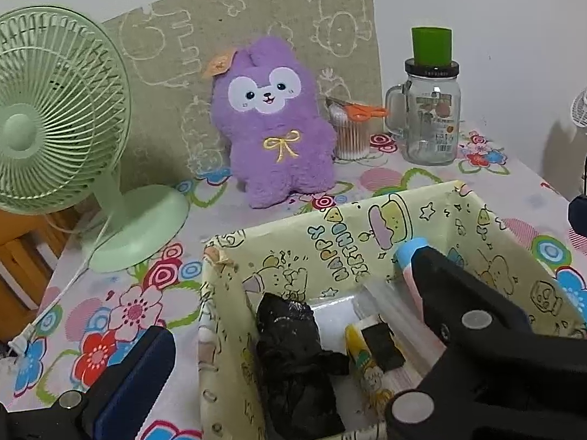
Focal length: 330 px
Turn this picture through a half turn: is the green desk fan then on the right or left of it? -> Right
If the yellow cartoon tissue packet at (370,365) stays put and the purple plush is nudged so they touch, which way is the purple plush nudged, left or right, as the camera sees it? -> Right
If this photo were flipped horizontally, left to right, would the yellow cartoon tissue packet at (370,365) be on the right or left side of the purple plush? -> Left
In top-left-origin pixel coordinates, would checking whether the y of the yellow cartoon tissue packet at (370,365) is below the y of the green desk fan numerically return true? -> No
A scanner reads this picture one horizontal line at a time, beginning with the top line. Which of the yellow cartoon tissue packet at (370,365) or the purple plush does it reach first? -> The purple plush
